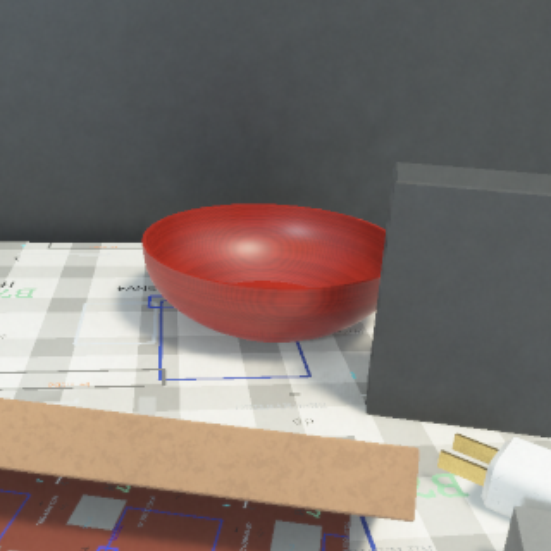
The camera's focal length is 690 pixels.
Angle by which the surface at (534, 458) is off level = 0°
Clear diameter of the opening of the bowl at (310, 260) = 122 mm
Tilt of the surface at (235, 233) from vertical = 24°
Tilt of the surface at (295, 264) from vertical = 51°
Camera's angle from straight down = 69°
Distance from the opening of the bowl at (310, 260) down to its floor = 36 mm
